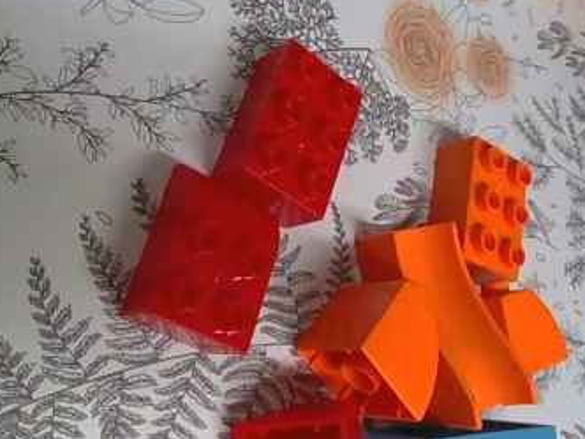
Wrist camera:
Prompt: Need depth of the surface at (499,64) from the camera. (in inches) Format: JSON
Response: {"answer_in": 12.2}

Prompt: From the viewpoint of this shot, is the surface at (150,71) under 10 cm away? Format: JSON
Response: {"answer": false}

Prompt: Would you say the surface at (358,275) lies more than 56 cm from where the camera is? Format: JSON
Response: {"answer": false}

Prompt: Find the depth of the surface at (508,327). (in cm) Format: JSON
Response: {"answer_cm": 23.5}

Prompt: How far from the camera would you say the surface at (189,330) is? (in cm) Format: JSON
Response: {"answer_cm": 17.8}

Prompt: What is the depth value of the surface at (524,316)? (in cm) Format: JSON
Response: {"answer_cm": 24.1}

